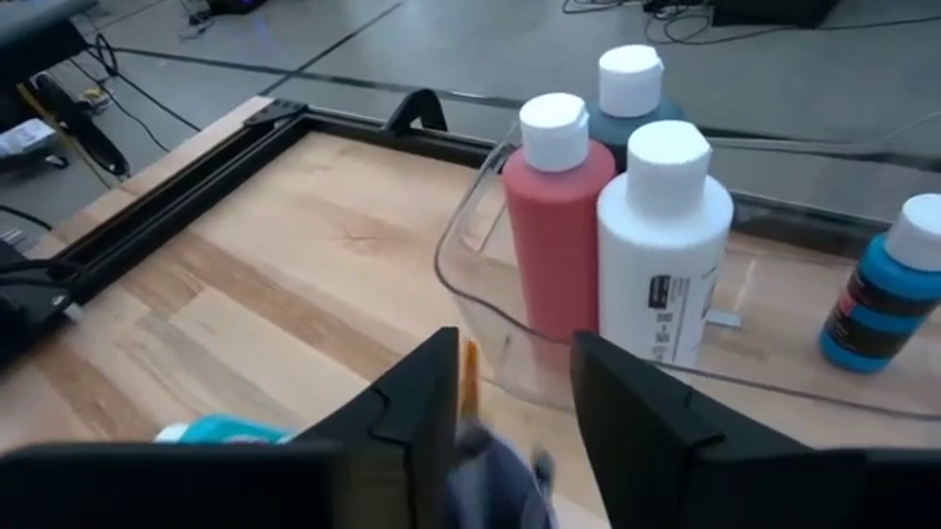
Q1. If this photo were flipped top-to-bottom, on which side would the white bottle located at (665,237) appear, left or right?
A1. right

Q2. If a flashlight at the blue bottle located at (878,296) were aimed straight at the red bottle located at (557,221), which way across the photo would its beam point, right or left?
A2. left

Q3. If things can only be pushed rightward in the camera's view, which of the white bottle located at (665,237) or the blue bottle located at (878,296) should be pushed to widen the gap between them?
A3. the blue bottle

